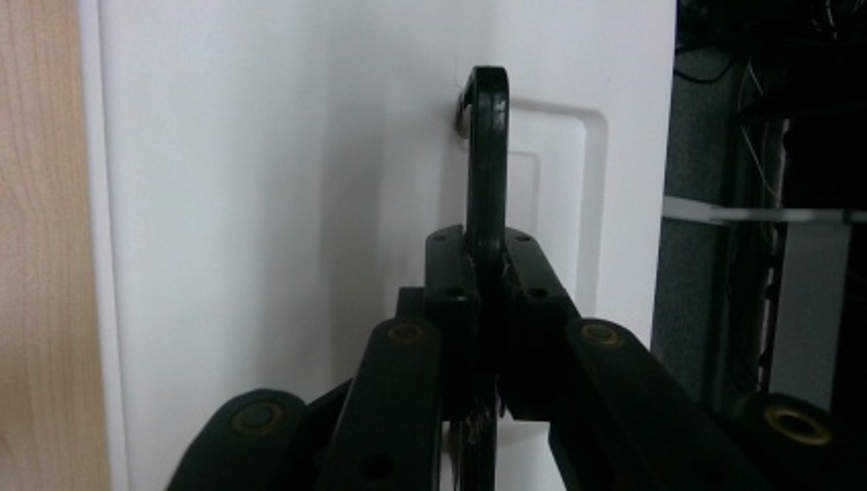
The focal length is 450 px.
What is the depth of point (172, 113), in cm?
13.1
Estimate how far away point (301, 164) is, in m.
0.161
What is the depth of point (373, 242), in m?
0.174
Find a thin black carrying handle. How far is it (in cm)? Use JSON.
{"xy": [483, 99], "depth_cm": 8.8}
